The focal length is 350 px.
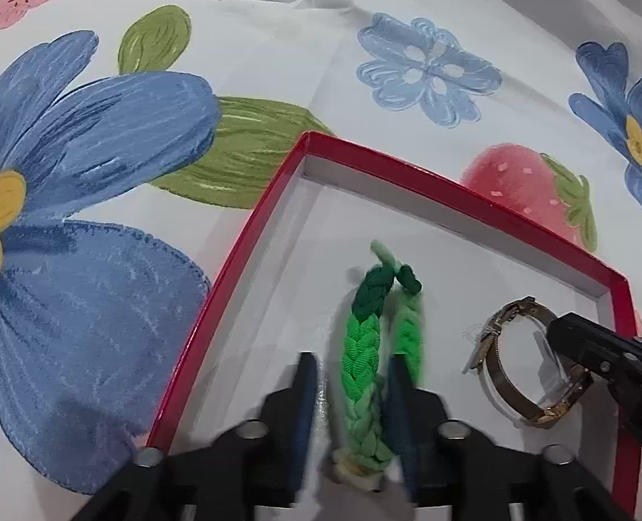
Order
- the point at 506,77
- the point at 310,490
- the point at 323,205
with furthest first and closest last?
the point at 506,77 > the point at 323,205 > the point at 310,490

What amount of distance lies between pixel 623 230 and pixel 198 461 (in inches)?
12.23

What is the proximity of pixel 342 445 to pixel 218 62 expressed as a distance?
0.680ft

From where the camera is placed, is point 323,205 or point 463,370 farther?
point 323,205

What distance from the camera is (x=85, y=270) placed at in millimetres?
115

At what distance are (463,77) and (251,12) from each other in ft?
0.532

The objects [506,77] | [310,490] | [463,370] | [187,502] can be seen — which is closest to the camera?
[187,502]

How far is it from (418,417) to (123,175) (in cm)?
14.8

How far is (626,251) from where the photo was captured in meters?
0.194

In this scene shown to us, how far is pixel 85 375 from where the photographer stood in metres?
0.099

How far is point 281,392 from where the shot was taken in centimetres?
9.6

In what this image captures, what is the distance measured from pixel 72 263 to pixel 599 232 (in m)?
0.310

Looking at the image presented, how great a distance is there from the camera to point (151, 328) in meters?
0.115

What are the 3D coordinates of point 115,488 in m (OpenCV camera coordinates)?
(-0.047, 0.049, 0.055)

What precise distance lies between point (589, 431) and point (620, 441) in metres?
0.025

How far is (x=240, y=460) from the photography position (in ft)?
0.220

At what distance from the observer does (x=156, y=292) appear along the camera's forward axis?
0.393 ft

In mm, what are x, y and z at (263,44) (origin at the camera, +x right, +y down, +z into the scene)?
(-40, -139, 192)

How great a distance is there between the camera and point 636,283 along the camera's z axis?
0.186m

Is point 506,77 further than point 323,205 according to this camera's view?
Yes

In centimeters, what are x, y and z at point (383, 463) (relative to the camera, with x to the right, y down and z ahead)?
(2.1, 7.1, 10.6)

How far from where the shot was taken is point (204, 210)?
0.461 feet

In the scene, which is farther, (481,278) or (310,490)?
(481,278)
